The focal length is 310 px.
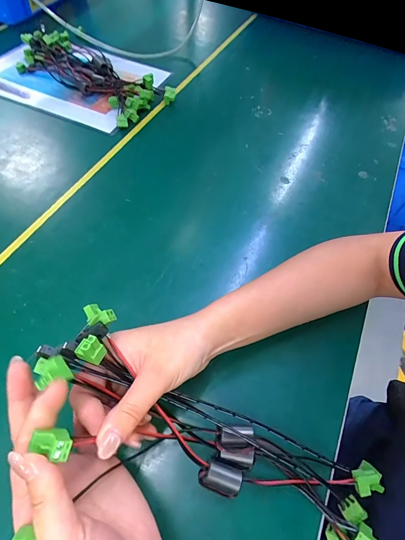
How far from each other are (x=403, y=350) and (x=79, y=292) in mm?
1185

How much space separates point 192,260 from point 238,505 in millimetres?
235

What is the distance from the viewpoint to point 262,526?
0.243 metres

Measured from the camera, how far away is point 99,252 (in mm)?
366

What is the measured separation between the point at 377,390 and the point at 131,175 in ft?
3.845

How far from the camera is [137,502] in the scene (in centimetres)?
19.6

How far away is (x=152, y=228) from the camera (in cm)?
38.9

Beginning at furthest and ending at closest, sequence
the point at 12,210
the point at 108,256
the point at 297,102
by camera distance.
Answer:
the point at 297,102 → the point at 12,210 → the point at 108,256

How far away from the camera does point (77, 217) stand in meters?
0.390

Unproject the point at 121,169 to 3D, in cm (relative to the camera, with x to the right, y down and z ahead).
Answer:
(-11.7, -14.4, 44.6)

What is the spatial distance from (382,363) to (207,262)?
107.1 cm

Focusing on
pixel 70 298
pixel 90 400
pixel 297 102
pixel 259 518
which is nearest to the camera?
pixel 90 400

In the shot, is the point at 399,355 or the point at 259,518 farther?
the point at 399,355

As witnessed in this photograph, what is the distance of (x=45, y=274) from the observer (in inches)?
13.66

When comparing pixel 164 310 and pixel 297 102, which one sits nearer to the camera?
pixel 164 310

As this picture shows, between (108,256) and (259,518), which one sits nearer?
(259,518)

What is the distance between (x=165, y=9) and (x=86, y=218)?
39.89 inches

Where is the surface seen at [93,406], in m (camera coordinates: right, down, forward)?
(-0.070, 0.088, 0.200)

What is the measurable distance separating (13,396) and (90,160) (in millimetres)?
364

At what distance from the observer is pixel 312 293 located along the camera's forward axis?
28.1cm

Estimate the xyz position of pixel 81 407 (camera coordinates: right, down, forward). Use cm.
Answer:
(-7.7, 8.7, 19.7)

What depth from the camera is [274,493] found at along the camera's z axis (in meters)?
0.252

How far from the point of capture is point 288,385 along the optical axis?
0.300 meters
